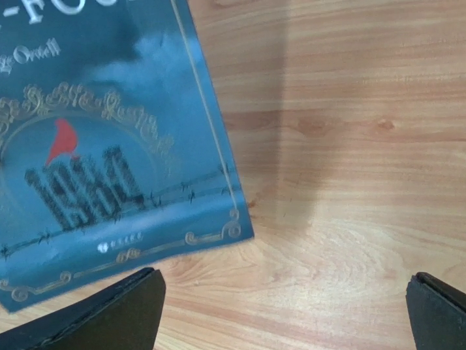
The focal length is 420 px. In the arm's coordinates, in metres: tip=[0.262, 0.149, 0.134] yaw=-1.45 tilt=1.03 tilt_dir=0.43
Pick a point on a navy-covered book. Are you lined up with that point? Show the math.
Navy-covered book: pixel (68, 80)
Going straight down, the gripper lands at: (375, 274)
Offset right in the picture ≈ -0.080 m
Offset up in the picture ≈ 0.079 m
Picture right, in the arm's axes = (cos(yaw), sin(yaw)) = (cos(-1.45), sin(-1.45)) = (0.121, -0.993)
Picture up, in the arm's axes = (-sin(yaw), cos(yaw)) = (0.993, 0.121)
Move = offset right × picture right + offset up × picture up = -0.080 × (0.121, -0.993) + 0.079 × (0.993, 0.121) = (0.069, 0.089) m
Goal = tip + move = (0.262, 0.149) + (0.069, 0.089) = (0.331, 0.238) m
Distance to move = √(0.069² + 0.089²) = 0.113 m
Lined up (within 0.02 m)? 0.113 ≥ 0.02, so no
